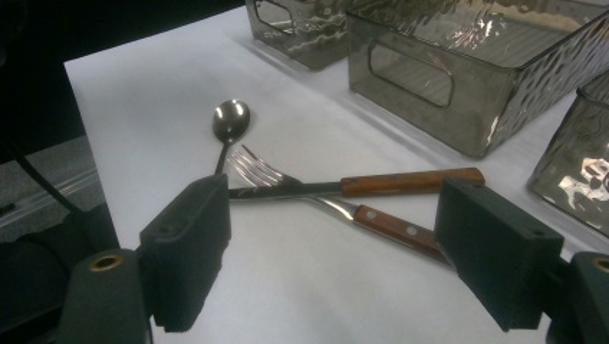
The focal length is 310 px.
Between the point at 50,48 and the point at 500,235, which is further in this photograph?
the point at 50,48

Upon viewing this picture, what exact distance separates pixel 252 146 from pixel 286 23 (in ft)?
0.54

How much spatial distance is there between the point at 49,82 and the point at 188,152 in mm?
1146

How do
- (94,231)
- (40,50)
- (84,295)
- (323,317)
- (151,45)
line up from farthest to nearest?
(40,50) > (151,45) > (94,231) > (323,317) > (84,295)

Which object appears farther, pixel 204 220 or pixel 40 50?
pixel 40 50

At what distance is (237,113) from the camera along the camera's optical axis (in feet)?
0.96

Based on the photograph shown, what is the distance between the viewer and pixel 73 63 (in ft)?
1.44

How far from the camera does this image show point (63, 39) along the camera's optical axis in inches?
39.80

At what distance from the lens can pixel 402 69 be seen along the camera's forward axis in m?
0.26

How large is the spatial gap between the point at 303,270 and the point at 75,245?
0.726ft

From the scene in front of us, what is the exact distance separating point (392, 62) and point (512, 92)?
97 mm

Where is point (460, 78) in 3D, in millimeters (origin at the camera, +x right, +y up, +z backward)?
(104, 63, -208)

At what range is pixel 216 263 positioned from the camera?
0.285 ft

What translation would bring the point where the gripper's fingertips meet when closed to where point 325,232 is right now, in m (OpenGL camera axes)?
(0.005, -0.034, -0.095)

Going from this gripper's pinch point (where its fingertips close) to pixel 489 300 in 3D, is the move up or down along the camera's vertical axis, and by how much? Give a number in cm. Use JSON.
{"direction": "down", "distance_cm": 2.5}

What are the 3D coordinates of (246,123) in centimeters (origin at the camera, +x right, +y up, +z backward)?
(-5.4, 4.5, -29.2)

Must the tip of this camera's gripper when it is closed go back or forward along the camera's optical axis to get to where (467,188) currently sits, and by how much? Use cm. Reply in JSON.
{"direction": "back", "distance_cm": 2.4}

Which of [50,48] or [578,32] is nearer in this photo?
[578,32]

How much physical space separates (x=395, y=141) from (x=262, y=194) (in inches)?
4.72

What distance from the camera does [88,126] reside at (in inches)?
12.83

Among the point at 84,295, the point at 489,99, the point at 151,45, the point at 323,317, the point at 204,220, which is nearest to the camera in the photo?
the point at 84,295

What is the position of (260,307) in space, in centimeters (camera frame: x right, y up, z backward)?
(-2.5, -7.7, -17.8)

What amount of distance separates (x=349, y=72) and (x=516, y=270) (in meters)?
0.27

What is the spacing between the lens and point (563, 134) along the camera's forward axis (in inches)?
6.89

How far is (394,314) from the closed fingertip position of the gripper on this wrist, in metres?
0.10

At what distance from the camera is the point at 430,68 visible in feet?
0.78

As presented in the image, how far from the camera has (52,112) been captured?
1.13 metres
